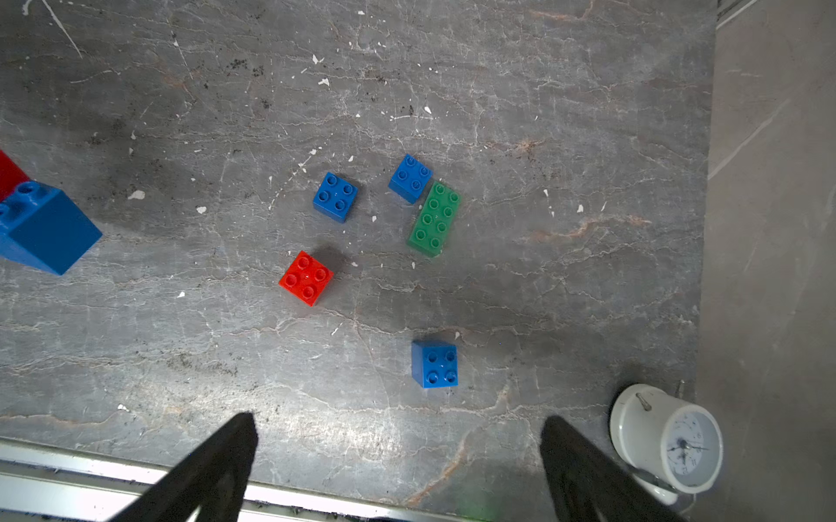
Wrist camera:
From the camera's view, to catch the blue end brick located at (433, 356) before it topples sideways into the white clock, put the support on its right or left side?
right
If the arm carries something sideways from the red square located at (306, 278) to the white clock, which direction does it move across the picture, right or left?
right
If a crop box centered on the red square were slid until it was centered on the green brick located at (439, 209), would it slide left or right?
right
